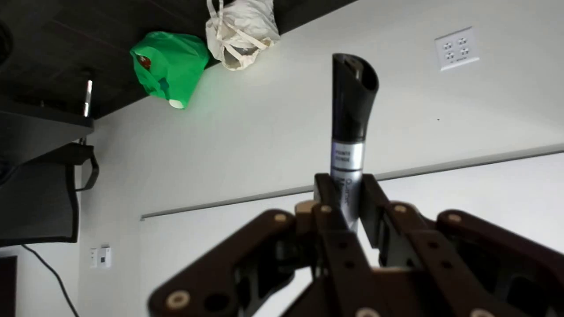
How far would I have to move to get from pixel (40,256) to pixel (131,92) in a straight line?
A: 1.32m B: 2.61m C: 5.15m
A
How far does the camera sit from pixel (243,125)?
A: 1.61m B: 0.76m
A
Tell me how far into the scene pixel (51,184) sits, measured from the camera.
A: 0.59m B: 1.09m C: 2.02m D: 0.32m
C
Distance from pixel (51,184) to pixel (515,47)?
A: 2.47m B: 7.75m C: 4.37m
A
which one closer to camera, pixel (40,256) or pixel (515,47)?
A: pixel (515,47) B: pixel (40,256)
A
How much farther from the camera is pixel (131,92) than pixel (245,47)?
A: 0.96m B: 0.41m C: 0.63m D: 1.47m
C
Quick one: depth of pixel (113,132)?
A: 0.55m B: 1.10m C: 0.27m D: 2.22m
D
